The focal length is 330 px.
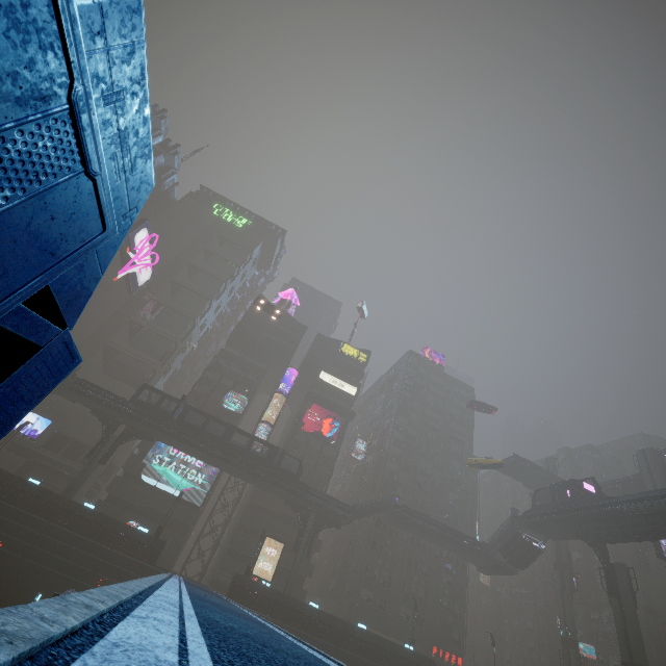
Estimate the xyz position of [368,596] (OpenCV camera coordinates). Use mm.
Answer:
(4841, 35574, 44906)

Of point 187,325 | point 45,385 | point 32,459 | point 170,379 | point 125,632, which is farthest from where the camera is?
point 170,379

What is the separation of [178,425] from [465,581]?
162ft

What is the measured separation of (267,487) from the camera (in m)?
41.8

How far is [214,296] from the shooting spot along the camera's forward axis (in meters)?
69.1

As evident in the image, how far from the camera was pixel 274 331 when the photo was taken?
64.1m

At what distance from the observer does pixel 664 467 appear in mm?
45750

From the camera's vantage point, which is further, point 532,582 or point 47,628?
point 532,582

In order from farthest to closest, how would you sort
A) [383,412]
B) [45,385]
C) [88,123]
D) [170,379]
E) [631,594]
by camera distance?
[170,379] → [383,412] → [631,594] → [45,385] → [88,123]

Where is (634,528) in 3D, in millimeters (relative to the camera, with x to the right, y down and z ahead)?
(28059, 18173, 31016)

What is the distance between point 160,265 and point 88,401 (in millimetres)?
37171

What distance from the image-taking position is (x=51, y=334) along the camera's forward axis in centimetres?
185

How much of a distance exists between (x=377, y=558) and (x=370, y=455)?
740 inches

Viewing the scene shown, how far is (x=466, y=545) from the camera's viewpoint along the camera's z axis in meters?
44.3

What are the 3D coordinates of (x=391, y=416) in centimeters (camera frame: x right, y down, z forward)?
(1124, 1602, 6369)

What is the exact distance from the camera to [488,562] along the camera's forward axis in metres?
45.6

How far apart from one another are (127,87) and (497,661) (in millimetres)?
106523

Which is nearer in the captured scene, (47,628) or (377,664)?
(47,628)

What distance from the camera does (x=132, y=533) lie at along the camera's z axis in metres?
32.9

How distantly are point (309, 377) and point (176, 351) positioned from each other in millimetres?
25543

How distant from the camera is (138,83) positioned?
5.15 feet

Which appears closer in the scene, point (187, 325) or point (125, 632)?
point (125, 632)

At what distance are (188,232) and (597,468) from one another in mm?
105027
